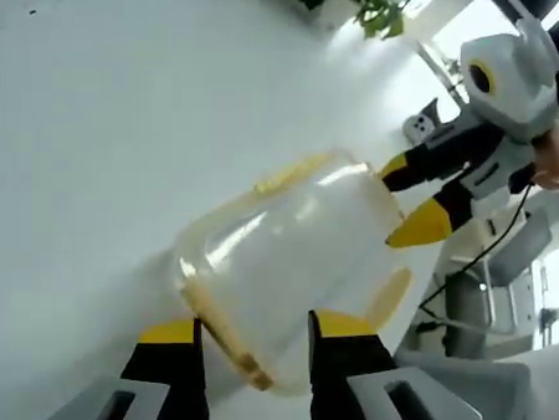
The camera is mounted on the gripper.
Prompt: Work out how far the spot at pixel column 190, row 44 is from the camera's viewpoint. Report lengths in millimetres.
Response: 263

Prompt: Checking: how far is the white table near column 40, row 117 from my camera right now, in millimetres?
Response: 140

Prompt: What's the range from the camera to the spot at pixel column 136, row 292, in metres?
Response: 0.149

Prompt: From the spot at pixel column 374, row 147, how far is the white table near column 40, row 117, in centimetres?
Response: 42.4

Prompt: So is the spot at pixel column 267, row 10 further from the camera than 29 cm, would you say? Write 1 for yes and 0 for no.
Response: 1

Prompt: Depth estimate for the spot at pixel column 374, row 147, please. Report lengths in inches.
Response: 15.2

